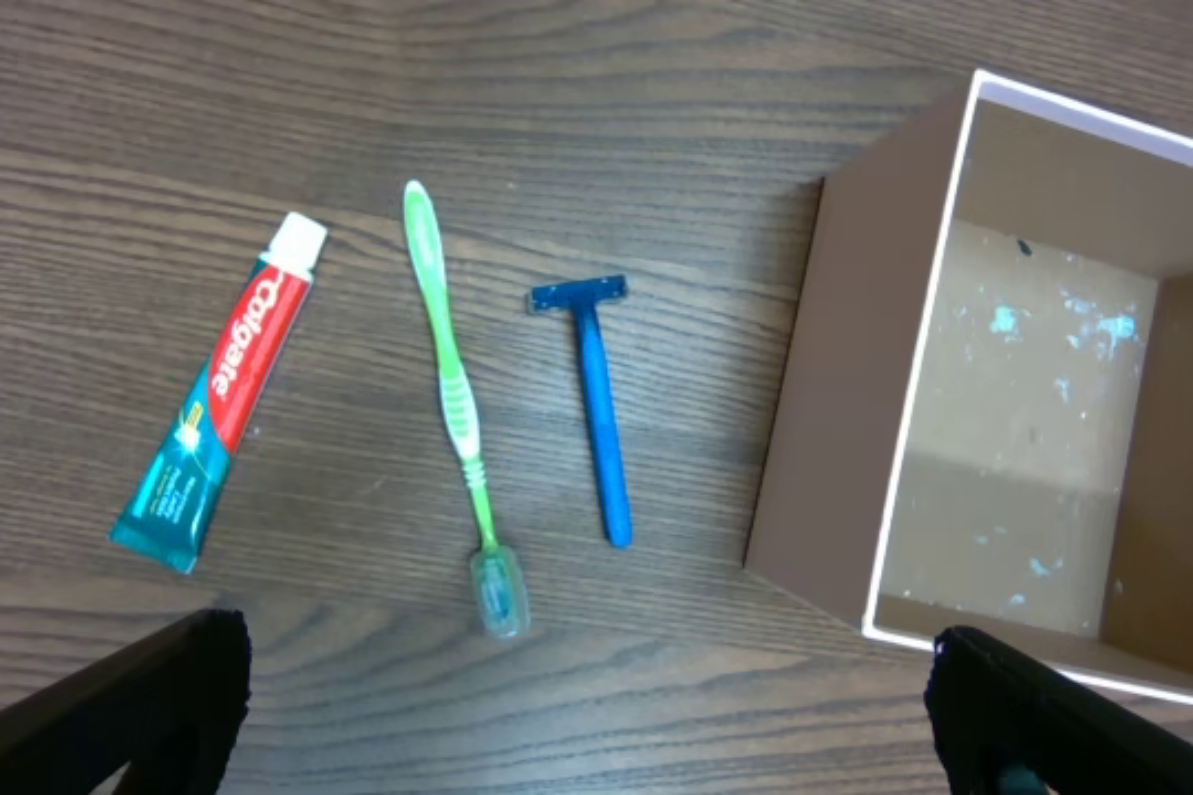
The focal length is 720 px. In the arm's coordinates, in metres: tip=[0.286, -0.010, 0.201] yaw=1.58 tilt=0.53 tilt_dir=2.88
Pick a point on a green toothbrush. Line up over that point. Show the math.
Green toothbrush: at (498, 575)
Going straight down, the gripper lands at: (502, 506)
Gap right in the image ≈ -0.002 m
Gap up in the image ≈ -0.025 m
Image right, in the arm's axes = (cos(yaw), sin(yaw)) = (cos(1.58), sin(1.58)) = (-0.009, 1.000)
Image up, in the arm's axes = (-sin(yaw), cos(yaw)) = (-1.000, -0.009)
Move = gap right * image right + gap up * image up = -0.002 * (-0.009, 1.000) + (-0.025) * (-1.000, -0.009) = (0.025, -0.002) m
Target = tip + move = (0.286, -0.010) + (0.025, -0.002) = (0.311, -0.012) m
Length of the move = sqrt(0.025^2 + (-0.002)^2) = 0.025 m
Lined up before the move (within 0.02 m)? 0.025 >= 0.02, so no
